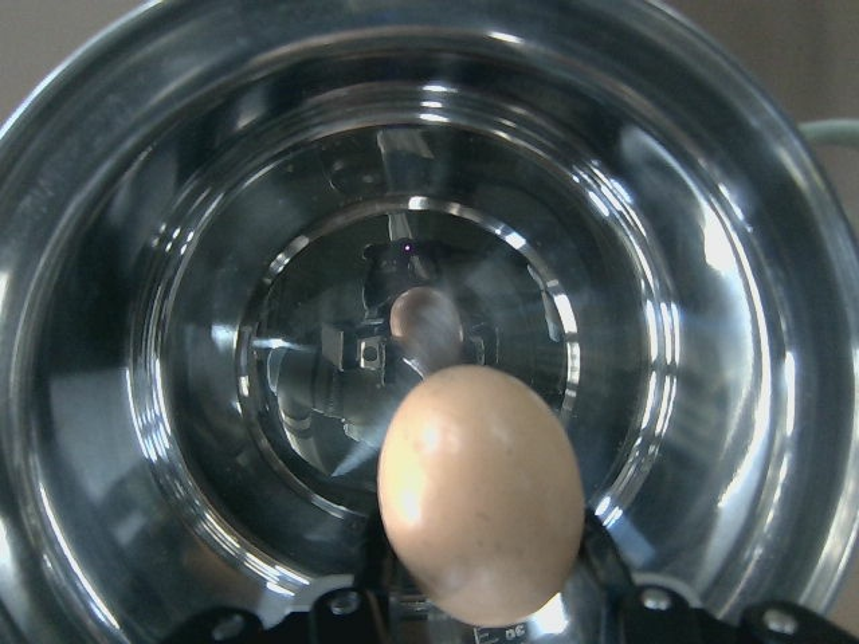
[request] Tell me whether the hand should shift up or down, as the wrist camera sees it, to point at the egg seen at [481, 499].
[reply] up
